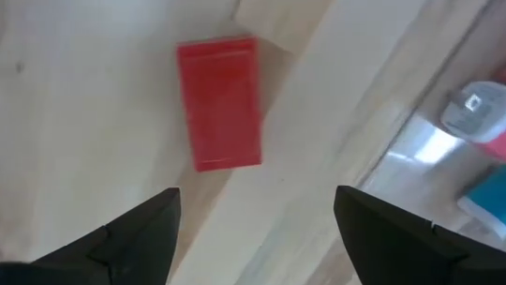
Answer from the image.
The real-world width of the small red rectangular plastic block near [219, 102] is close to 1.4 inches.
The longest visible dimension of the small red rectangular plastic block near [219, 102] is 2.6 inches.
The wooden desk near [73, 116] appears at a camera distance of 6.0 inches.
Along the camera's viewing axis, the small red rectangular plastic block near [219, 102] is 5.7 inches out.
